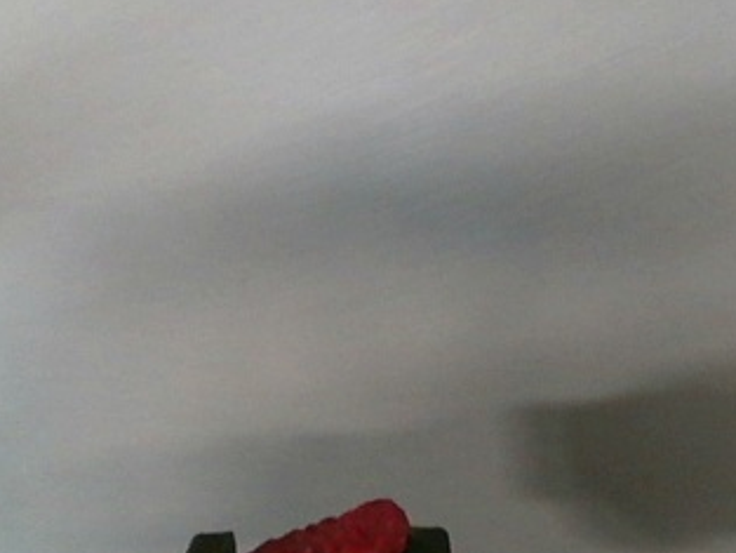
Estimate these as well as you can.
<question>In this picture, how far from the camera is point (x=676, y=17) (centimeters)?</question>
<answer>Roughly 16 cm</answer>
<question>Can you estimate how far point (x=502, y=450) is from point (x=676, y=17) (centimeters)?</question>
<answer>Roughly 10 cm</answer>
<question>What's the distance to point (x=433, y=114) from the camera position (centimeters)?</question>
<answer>Roughly 19 cm</answer>
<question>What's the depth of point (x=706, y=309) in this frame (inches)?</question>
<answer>Roughly 7 in</answer>
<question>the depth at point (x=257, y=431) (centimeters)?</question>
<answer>Roughly 23 cm</answer>
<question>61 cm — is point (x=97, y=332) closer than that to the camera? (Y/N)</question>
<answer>Y</answer>
